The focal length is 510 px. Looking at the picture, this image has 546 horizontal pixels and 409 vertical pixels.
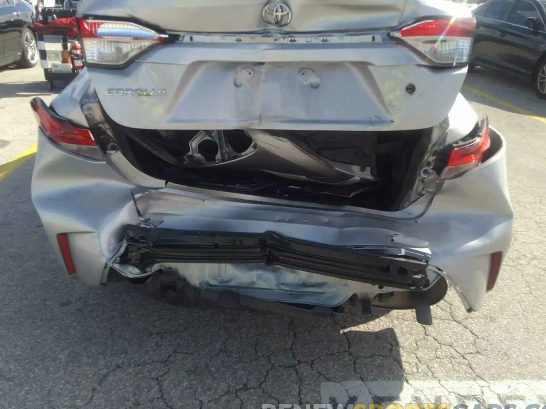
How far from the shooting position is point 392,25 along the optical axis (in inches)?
73.5

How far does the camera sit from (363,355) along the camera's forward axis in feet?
8.45

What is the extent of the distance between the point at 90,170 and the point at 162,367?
3.24 feet

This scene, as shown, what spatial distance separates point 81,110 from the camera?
87.1 inches

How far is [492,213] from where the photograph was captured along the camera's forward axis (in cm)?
220

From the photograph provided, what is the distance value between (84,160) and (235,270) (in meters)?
0.81

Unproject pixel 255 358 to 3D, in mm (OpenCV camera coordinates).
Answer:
(-87, 758, 2521)

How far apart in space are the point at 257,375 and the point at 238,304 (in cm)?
45

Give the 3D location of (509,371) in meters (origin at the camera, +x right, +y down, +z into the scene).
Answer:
(1.16, 0.82, 2.52)

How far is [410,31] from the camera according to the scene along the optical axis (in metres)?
1.86

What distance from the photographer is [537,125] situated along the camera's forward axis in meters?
7.14

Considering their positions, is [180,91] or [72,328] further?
[72,328]

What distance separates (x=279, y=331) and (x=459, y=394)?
917 millimetres

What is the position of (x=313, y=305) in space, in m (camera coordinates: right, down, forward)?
(0.17, 0.44, 2.21)

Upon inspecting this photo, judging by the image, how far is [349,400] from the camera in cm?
231

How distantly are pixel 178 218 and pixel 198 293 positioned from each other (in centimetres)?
34

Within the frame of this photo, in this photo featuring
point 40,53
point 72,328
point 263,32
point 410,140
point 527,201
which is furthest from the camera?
point 40,53

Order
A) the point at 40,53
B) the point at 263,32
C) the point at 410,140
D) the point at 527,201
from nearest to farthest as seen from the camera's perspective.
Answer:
the point at 263,32
the point at 410,140
the point at 527,201
the point at 40,53

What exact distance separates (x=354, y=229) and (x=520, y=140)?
5.08m

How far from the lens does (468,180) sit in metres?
2.17

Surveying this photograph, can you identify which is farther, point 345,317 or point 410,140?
point 345,317

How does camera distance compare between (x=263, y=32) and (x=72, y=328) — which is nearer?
(x=263, y=32)

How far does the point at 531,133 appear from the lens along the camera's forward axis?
6.66 metres
